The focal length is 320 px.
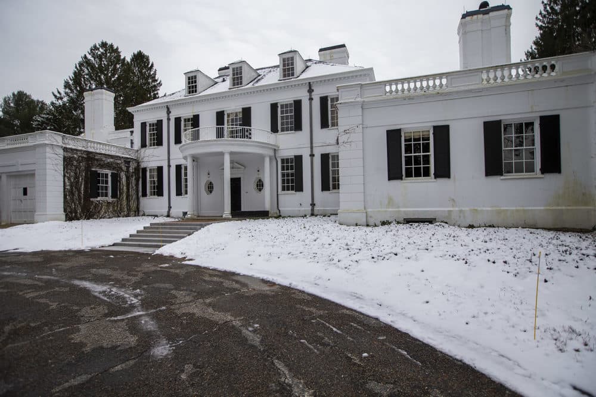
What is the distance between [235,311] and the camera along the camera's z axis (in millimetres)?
4984

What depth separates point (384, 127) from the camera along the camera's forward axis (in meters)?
11.9

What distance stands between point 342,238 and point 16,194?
19229 mm

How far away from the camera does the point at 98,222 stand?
17391 mm

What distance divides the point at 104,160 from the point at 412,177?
17.9 meters

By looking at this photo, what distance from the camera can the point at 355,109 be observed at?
39.9 feet

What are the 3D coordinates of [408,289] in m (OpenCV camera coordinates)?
(2.00, 1.65, 5.82)

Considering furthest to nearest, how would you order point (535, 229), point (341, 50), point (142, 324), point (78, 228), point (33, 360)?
point (341, 50) → point (78, 228) → point (535, 229) → point (142, 324) → point (33, 360)

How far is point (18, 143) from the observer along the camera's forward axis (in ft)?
57.6

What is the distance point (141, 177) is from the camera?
21719 millimetres

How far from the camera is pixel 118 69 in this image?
36.8 m

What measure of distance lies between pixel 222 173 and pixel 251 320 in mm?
16134

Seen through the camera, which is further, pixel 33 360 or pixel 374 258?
pixel 374 258

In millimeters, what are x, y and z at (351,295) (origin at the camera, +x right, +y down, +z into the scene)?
(984, 1787, 5926)

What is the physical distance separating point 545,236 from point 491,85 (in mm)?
5246

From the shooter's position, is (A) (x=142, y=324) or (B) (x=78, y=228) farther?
(B) (x=78, y=228)

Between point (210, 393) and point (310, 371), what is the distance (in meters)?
0.97

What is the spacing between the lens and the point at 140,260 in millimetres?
9547

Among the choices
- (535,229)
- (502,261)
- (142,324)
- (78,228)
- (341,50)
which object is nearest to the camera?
(142,324)

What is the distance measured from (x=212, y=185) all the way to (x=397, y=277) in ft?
51.9

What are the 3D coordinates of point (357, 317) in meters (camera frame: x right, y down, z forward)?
(0.90, 1.78, 4.81)

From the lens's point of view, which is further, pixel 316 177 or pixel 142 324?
pixel 316 177

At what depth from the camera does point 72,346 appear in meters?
3.71
